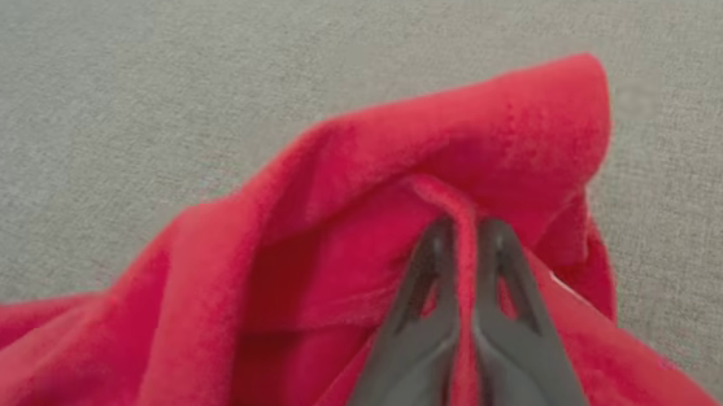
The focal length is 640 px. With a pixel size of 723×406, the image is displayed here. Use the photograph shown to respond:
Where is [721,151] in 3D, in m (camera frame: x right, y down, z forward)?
(0.117, -0.017, 0.191)

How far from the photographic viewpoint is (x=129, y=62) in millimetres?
307

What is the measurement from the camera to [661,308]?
0.163 m

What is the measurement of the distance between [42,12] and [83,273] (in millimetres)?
202

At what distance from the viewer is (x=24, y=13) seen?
1.219 ft

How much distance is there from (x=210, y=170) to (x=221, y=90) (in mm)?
47

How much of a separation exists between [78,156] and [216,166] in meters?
0.061

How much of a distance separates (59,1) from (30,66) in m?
0.065

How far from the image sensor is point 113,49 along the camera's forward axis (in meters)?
0.319

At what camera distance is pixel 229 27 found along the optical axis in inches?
12.25

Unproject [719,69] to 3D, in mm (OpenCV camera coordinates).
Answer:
(134, -50, 218)

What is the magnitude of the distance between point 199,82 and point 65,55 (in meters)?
0.085

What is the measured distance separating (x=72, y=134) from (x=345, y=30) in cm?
11.8

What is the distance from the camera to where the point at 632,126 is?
0.683ft

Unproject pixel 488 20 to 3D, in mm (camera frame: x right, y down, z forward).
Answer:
(56, -81, 273)

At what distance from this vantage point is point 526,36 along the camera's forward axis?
25.7cm

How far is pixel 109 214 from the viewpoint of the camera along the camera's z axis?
0.792 ft

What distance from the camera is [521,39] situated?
25.6 cm
